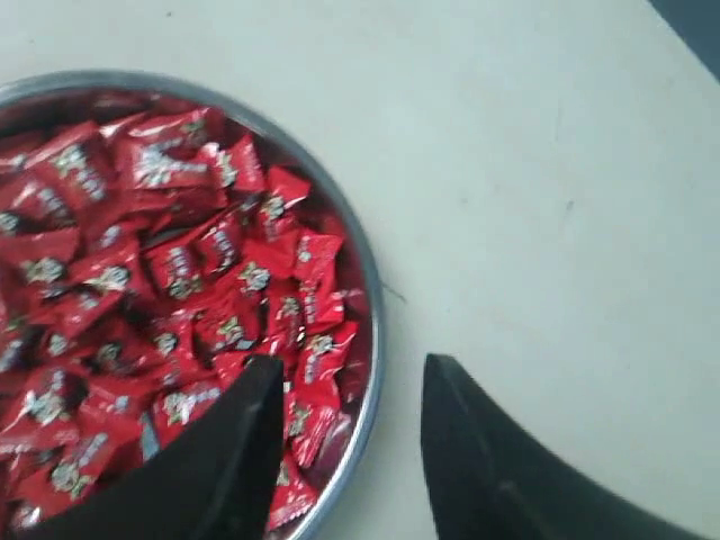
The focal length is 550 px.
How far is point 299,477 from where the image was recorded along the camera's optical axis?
262mm

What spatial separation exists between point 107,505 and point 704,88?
0.511 meters

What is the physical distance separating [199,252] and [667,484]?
0.351 metres

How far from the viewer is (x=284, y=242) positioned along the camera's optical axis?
275 millimetres

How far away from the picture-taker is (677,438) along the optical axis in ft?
1.291

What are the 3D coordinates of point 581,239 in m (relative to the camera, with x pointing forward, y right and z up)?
(0.380, 0.152, 0.005)

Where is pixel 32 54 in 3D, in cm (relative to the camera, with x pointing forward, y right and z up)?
(26.4, -15.4, 9.1)

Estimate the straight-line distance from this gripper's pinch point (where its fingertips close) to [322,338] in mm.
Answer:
170

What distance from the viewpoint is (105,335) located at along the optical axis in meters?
0.236

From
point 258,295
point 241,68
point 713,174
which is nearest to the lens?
point 258,295

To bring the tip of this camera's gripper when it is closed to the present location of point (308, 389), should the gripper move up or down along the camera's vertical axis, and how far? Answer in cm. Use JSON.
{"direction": "down", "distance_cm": 4.1}

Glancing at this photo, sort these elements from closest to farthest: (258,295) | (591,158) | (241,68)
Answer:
(258,295) → (241,68) → (591,158)

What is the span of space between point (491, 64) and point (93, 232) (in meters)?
0.262

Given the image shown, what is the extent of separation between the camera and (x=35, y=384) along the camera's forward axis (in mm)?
236

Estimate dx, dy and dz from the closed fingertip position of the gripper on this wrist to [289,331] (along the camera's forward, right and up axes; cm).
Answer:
(15.8, -3.4, -1.1)

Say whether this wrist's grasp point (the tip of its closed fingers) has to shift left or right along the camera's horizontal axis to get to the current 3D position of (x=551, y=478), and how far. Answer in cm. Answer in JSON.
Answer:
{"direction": "right", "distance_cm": 2.6}

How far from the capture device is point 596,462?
0.365m

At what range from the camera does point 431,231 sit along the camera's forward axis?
1.103ft

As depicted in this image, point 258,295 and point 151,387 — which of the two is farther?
point 258,295

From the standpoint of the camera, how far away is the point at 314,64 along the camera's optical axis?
318mm

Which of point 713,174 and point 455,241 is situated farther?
point 713,174

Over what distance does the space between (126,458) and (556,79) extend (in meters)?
0.348

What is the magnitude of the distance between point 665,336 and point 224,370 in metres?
0.313

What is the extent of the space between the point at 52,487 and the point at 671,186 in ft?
1.412

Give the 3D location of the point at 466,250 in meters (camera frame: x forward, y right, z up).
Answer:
(0.344, 0.067, -0.002)

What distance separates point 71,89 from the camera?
23.6 centimetres

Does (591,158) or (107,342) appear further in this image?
(591,158)
